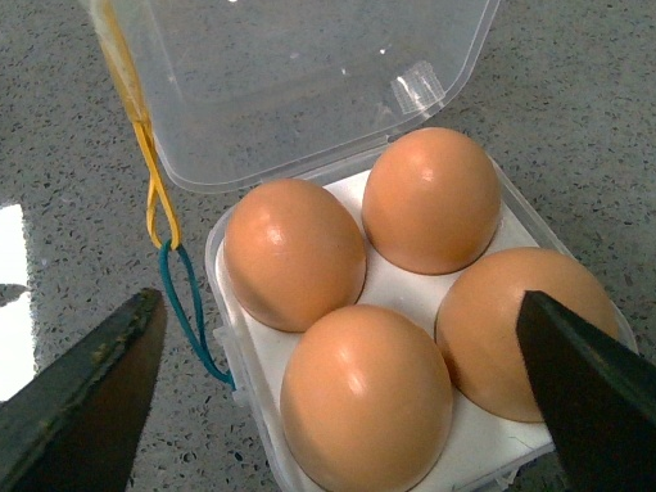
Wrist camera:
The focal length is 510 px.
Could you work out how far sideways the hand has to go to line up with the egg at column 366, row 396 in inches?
0.3 inches to the right

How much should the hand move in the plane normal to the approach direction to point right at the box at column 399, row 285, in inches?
1.0 inches to the right, 1.2 inches down

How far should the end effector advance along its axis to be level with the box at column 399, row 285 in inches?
1.6 inches

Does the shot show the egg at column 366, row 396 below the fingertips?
yes

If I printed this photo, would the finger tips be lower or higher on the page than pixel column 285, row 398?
higher

